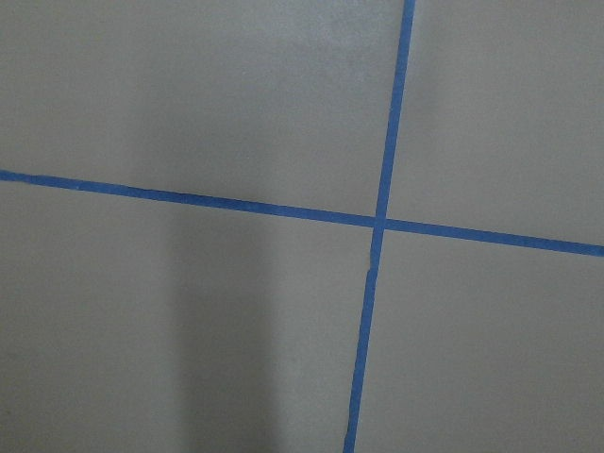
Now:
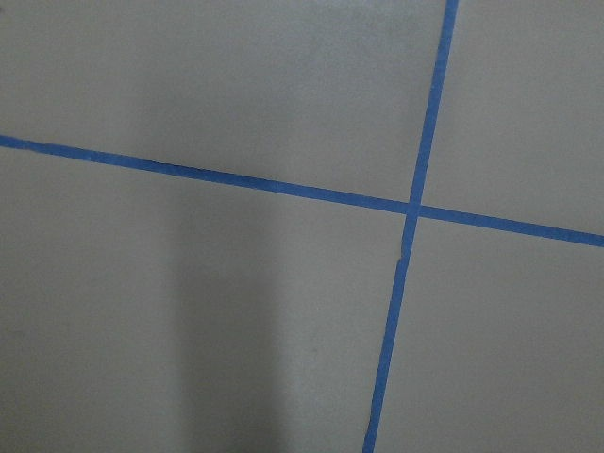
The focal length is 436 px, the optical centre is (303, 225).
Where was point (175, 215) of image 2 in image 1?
[158, 237]
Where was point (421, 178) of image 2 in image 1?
[385, 194]
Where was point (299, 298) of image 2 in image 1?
[277, 310]
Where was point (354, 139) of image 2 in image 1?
[322, 160]
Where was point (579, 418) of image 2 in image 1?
[547, 414]
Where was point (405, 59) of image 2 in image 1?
[365, 86]
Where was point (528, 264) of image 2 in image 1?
[488, 269]
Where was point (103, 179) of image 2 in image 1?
[90, 206]
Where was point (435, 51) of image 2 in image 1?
[392, 78]
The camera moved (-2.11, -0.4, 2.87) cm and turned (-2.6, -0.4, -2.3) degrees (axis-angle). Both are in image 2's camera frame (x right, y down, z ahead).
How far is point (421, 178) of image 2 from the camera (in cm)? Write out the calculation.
In image 1: (385, 194)
Lens distortion: small
Corrected for the turn = (385, 194) rotated by (2.6, 0.4, 2.3) degrees = (390, 177)
Disparity in x = 390 - 421 = -31 px
Pixels from centre = 390 - 303 = 87 px
Depth = (focal length * move right - pixels from centre * move ahead) / disparity = (436 * (-2.11) - 87 * 2.87) / (-31) = (-919.96 - 249.69) / (-31) = -1169.65 / (-31) = 37.7 cm
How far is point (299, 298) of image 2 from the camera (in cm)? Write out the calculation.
In image 1: (277, 310)
Lens distortion: small
Corrected for the turn = (277, 310) rotated by (2.6, 0.4, 2.3) degrees = (277, 289)
Disparity in x = 277 - 299 = -22 px
Pixels from centre = 277 - 303 = -26 px
Depth = (focal length * move right - pixels from centre * move ahead) / disparity = (436 * (-2.11) - (-26) * 2.87) / (-22) = (-919.96 - (-74.62)) / (-22) = -845.34 / (-22) = 38.4 cm
